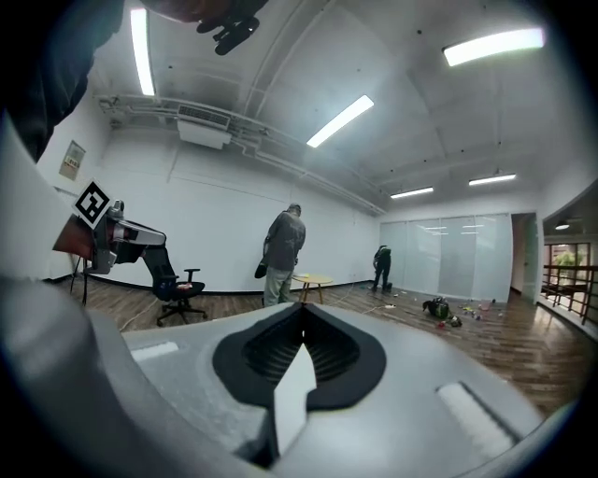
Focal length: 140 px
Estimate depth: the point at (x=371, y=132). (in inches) About 87.2 in
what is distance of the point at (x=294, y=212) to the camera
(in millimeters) About 1691 mm
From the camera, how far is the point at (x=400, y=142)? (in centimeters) About 228.7 cm
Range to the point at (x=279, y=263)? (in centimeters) About 149.1 cm
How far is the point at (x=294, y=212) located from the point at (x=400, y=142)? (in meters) About 2.800 m
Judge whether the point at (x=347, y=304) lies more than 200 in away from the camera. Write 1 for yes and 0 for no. 0
